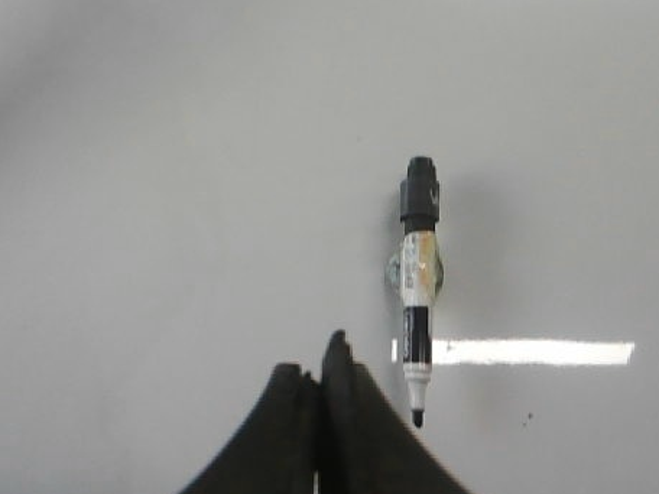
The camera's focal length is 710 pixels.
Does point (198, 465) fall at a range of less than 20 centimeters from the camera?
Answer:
no
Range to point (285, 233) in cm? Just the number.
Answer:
39.1
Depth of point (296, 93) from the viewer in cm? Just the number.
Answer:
40.9
